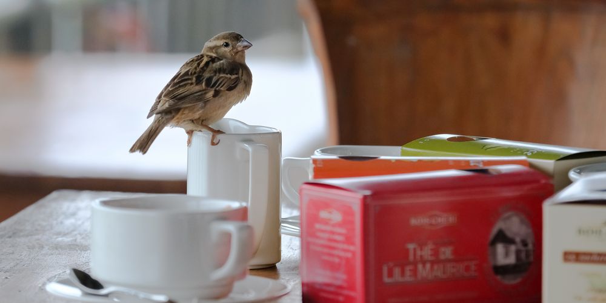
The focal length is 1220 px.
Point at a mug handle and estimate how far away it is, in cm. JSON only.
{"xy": [257, 188], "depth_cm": 94.3}
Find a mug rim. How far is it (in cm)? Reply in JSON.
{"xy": [167, 211], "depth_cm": 80.2}
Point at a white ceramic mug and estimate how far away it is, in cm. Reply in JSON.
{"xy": [242, 179], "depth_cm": 94.2}
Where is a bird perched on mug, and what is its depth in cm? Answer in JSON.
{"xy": [201, 91], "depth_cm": 113.8}
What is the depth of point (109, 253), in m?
0.810
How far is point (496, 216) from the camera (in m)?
0.816
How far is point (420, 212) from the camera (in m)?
0.797
